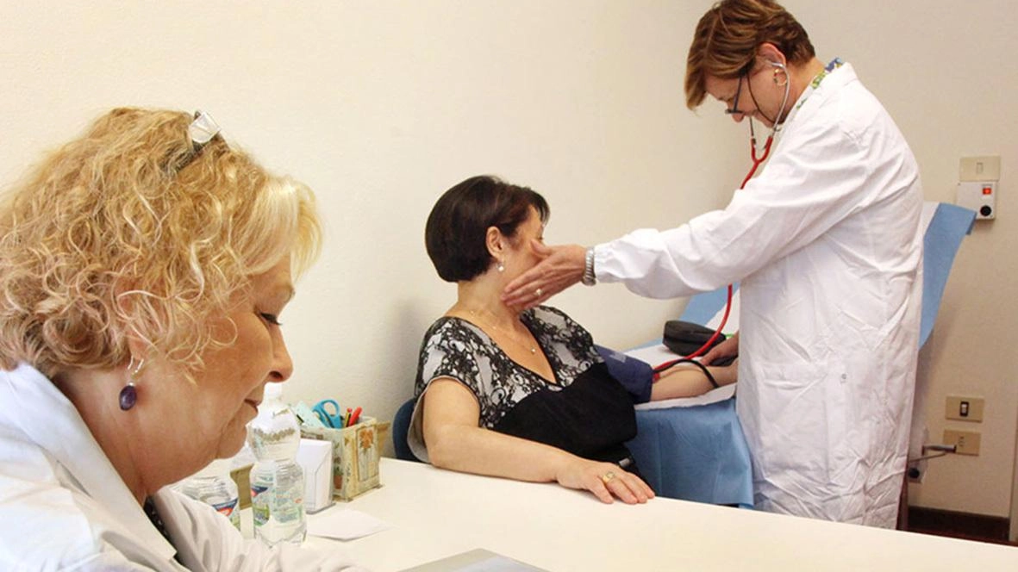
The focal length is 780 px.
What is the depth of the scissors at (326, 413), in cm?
146.3
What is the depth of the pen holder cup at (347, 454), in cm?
140.9
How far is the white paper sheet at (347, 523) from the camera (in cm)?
127.7
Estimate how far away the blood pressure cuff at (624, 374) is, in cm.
207.0
